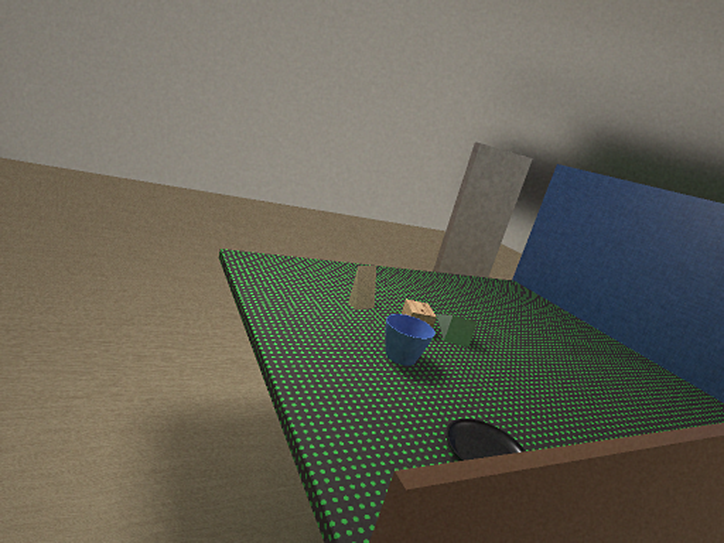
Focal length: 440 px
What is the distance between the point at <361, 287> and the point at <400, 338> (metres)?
about 0.261 meters
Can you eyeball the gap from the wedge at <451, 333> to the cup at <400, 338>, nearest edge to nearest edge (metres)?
about 0.122 meters
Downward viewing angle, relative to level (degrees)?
about 18°
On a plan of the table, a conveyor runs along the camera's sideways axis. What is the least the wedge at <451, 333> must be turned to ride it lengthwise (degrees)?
about 86°
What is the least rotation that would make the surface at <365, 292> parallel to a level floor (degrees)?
about 72°
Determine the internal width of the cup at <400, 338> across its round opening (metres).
about 0.097 meters
